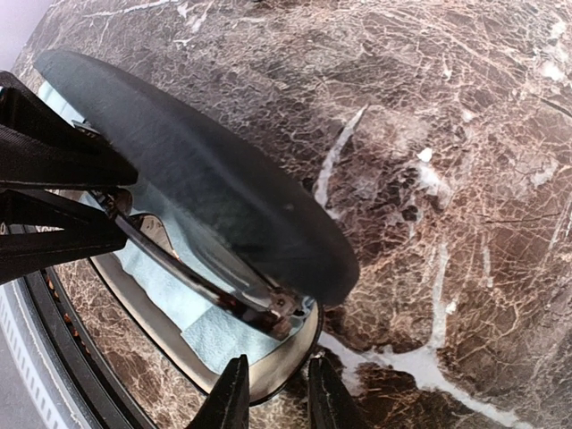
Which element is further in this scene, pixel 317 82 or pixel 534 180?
pixel 317 82

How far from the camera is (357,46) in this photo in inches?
4.72

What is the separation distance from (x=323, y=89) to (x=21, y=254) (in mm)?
131

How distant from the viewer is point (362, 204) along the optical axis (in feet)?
0.356

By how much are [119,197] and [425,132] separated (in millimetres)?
115

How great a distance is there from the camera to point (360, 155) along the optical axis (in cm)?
11.2

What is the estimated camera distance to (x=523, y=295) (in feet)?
0.264

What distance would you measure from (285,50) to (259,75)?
0.059 feet

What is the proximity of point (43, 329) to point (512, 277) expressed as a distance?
28.3 centimetres

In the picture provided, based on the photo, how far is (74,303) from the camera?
16.2 cm

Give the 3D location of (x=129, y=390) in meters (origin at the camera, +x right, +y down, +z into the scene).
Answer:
(-0.081, 0.095, 0.135)

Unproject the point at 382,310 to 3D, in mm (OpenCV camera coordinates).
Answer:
(37, 33, 99)

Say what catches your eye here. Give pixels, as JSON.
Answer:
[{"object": "lid", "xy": [206, 179]}]

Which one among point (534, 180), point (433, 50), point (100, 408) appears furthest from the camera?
point (100, 408)

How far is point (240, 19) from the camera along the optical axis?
0.150 meters

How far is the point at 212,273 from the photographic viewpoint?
99mm

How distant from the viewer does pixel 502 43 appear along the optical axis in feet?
0.310

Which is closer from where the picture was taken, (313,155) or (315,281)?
(315,281)
